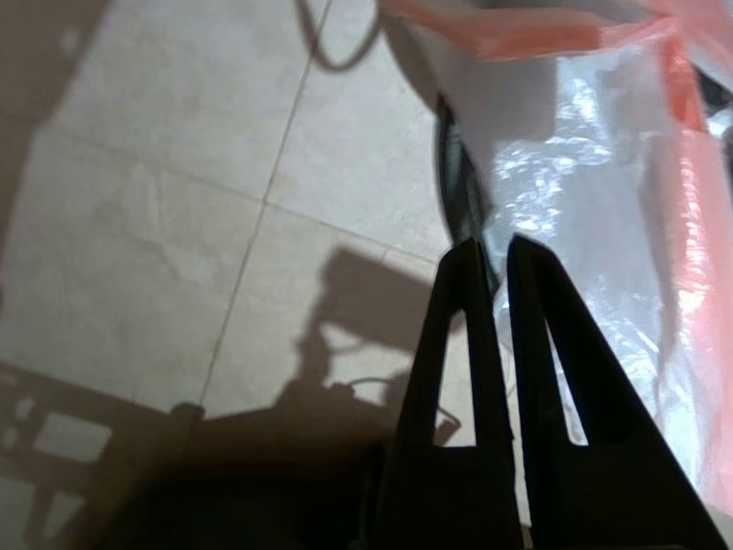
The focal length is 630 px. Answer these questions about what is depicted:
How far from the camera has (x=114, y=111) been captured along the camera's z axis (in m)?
0.540

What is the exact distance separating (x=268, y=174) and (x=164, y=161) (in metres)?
0.088

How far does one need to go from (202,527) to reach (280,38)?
0.441 metres

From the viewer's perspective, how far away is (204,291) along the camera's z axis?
619 millimetres

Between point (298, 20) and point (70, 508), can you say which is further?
point (70, 508)

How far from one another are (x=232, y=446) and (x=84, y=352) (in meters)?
0.186

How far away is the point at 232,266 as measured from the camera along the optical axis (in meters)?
0.608

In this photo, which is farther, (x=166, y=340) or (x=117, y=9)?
(x=166, y=340)

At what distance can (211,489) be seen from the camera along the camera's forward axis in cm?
67.8

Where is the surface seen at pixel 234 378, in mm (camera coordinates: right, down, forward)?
(-135, 107, 671)

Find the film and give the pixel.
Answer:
(593, 174)

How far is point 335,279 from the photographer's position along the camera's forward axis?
1.987 ft

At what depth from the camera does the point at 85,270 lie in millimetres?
612

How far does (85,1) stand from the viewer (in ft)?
1.631

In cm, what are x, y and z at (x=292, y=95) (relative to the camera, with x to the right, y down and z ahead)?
(-5.8, -14.5, 51.9)

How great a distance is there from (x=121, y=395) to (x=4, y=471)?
7.71 inches

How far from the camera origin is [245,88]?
520 mm
